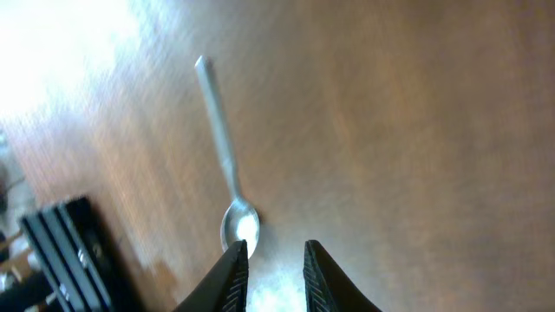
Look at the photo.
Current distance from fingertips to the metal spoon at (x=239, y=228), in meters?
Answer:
0.117 m, roughly.
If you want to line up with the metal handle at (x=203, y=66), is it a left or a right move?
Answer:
Left, no doubt.
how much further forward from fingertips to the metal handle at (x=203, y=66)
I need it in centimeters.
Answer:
12.1 cm in the pointing direction.
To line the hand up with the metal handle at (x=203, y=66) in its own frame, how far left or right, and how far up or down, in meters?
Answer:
You'd move 0.049 m left and 0.044 m up.
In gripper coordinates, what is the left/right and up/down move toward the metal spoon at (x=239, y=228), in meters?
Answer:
The gripper should go 0.028 m left and 0.066 m down.
